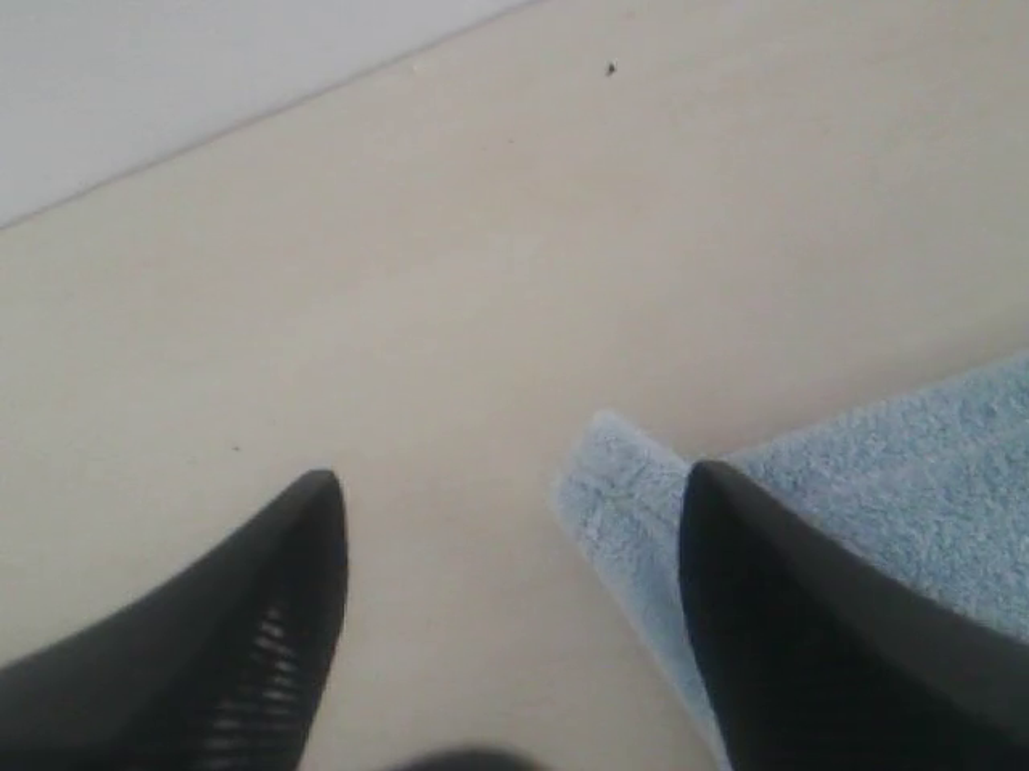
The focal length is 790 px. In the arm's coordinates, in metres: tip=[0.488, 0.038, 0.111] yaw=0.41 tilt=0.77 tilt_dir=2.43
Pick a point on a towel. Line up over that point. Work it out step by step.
Towel: pixel (912, 481)
Where the gripper would land: (689, 587)
Offset right in the image ~ 0.063 m
Offset up in the image ~ 0.028 m
Image right, in the arm's axes = (cos(yaw), sin(yaw)) = (cos(0.41), sin(0.41)) = (0.917, 0.399)
Image up, in the arm's axes = (-sin(yaw), cos(yaw)) = (-0.399, 0.917)
Move = offset right * image right + offset up * image up = 0.063 * (0.917, 0.399) + 0.028 * (-0.399, 0.917) = (0.047, 0.051) m
Target = tip + move = (0.488, 0.038) + (0.047, 0.051) = (0.535, 0.089) m
Length of the move = sqrt(0.047**2 + 0.051**2) = 0.069 m
Lined up to begin with (within 0.02 m)? 0.069 >= 0.02, so no
